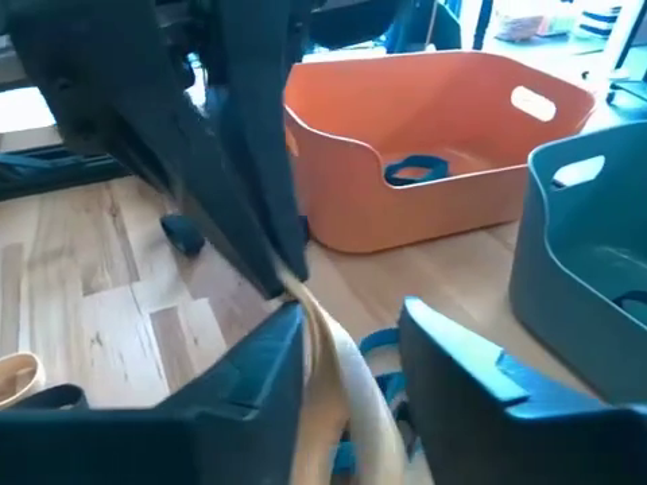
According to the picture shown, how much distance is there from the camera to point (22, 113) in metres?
0.599

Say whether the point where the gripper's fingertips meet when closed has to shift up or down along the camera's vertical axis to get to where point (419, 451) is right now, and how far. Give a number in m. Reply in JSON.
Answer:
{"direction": "down", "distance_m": 0.101}

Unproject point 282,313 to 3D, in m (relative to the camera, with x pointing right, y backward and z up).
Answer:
(-0.009, -0.093, -0.015)

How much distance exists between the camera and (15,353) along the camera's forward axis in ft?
0.888

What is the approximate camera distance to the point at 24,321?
0.313 m

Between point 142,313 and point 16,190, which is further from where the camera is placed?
point 16,190

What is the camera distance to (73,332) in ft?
1.009

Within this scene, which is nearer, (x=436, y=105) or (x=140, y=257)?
(x=140, y=257)

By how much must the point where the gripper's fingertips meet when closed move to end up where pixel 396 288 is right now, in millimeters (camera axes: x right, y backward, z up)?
(51, -248, -19)

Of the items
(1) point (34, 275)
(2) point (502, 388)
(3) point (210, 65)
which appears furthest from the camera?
(1) point (34, 275)

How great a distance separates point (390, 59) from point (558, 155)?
22.7cm

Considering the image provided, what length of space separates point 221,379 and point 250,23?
8.4 centimetres

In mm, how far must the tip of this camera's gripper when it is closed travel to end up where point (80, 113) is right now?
87

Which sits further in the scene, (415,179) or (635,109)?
(635,109)

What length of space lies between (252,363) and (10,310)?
0.338 m

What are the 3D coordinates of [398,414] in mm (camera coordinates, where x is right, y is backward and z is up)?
(43, -252, -99)

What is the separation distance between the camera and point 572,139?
31.3 cm

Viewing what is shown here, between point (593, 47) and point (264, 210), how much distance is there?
4796mm

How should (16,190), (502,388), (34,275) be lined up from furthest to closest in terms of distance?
1. (16,190)
2. (34,275)
3. (502,388)

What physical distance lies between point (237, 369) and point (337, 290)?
28.8 centimetres

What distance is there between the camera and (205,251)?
0.385m

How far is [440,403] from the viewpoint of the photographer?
0.258ft

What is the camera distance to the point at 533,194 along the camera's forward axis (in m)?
0.281

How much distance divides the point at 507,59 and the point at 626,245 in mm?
227

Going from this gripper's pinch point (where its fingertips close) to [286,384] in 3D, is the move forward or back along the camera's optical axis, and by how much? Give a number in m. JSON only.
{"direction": "back", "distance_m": 0.037}

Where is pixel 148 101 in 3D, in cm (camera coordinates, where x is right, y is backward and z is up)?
(-4.0, -9.8, 3.2)

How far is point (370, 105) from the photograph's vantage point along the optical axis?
1.596 ft
